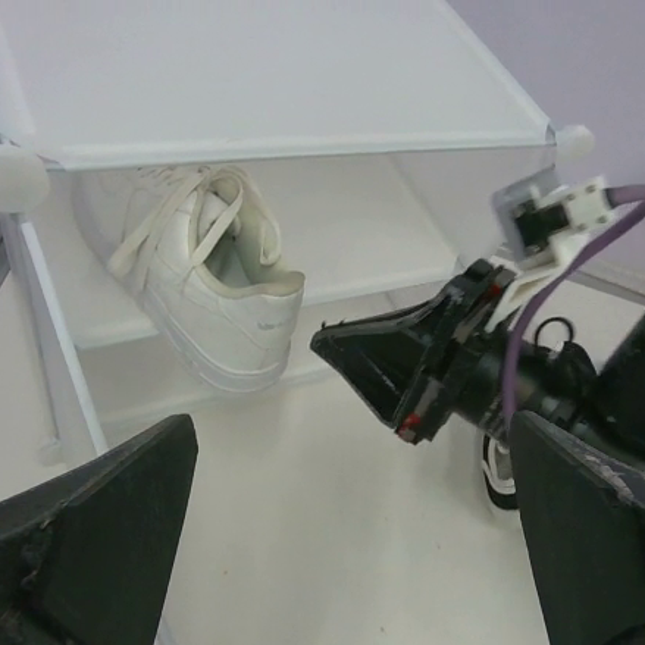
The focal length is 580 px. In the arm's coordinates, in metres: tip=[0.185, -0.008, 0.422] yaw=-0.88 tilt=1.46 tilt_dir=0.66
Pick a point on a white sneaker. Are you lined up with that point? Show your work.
White sneaker: pixel (188, 235)
Where the gripper would land if it went straight down: (195, 630)
Error right in the picture ≈ -0.056 m
Error up in the picture ≈ 0.196 m
Picture right, in the arm's axes = (cos(yaw), sin(yaw)) = (cos(-0.88), sin(-0.88)) = (0.637, -0.771)
Picture up, in the arm's axes = (-sin(yaw), cos(yaw)) = (0.771, 0.637)
Move = error right × picture right + error up × picture up = -0.056 × (0.637, -0.771) + 0.196 × (0.771, 0.637) = (0.115, 0.168) m
Target = tip + move = (0.185, -0.008) + (0.115, 0.168) = (0.300, 0.160) m
Distance to move = √(0.115² + 0.168²) = 0.204 m
Lined up (within 0.02 m)? 0.204 ≥ 0.02, so no
